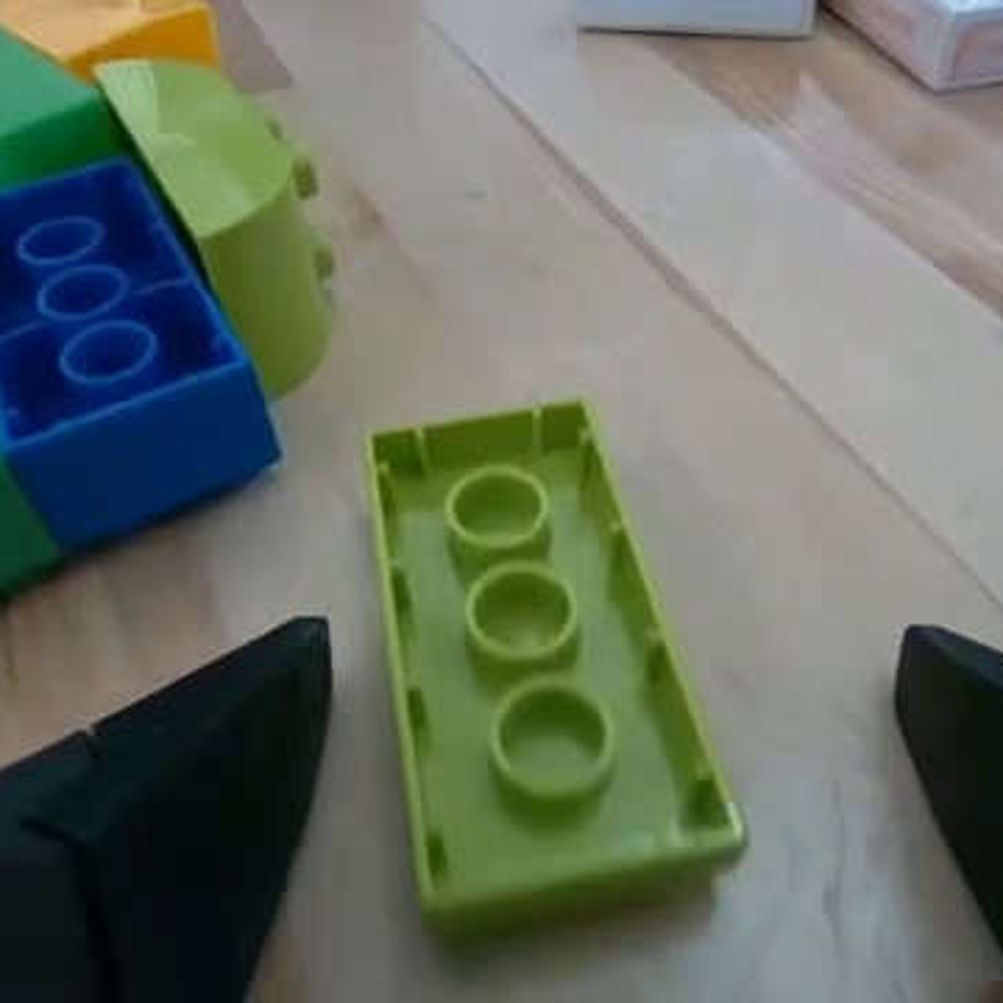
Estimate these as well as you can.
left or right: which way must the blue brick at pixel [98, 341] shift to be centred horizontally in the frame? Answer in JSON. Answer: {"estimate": "right"}
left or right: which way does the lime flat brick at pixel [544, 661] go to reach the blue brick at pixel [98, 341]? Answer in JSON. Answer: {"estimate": "left"}
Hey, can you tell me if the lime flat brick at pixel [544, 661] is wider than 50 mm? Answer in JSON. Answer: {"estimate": false}
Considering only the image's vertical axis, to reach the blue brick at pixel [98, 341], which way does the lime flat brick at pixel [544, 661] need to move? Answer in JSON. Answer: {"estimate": "up"}
